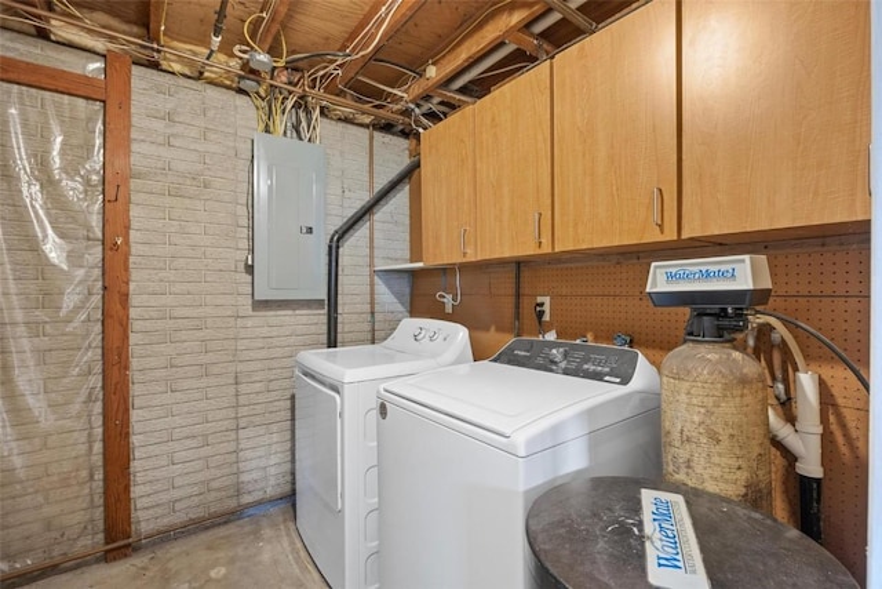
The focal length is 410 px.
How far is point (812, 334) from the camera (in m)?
1.153
